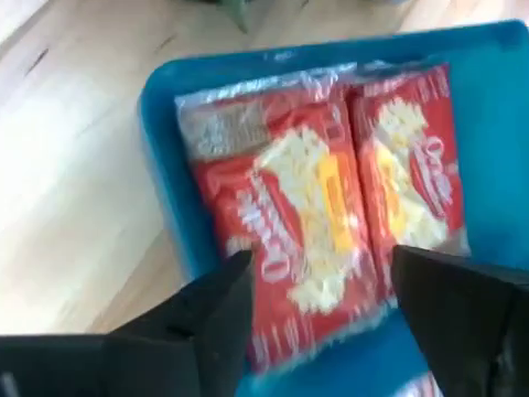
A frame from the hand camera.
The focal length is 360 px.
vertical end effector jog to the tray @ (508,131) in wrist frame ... 0.6 inches up
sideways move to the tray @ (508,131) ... 5.8 inches to the right
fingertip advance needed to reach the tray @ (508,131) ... 6.4 inches
